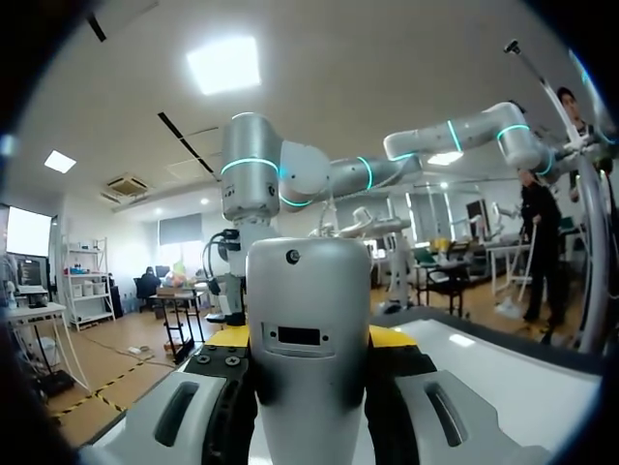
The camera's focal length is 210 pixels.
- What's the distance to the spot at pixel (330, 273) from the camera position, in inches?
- Approximately 2.8 inches
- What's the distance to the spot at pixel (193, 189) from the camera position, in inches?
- Approximately 137.2 inches
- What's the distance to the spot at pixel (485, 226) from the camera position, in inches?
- Approximately 149.3 inches
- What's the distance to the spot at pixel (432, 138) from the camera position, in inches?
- Approximately 17.7 inches
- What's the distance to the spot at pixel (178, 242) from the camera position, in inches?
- Approximately 166.5 inches
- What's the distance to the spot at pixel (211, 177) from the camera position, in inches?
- Approximately 133.9 inches
